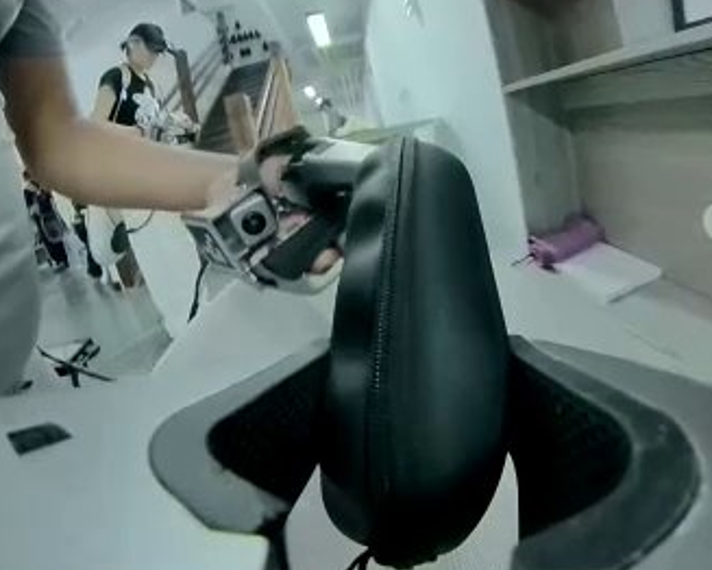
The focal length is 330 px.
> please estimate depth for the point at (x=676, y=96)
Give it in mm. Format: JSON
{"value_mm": 240}
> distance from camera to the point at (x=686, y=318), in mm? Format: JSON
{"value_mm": 315}
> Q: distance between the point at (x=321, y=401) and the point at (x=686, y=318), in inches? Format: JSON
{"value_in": 18.8}
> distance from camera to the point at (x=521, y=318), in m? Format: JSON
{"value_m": 0.463}
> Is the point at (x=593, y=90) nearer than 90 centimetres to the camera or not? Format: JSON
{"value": true}
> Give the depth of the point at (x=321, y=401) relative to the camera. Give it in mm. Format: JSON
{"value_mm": 107}
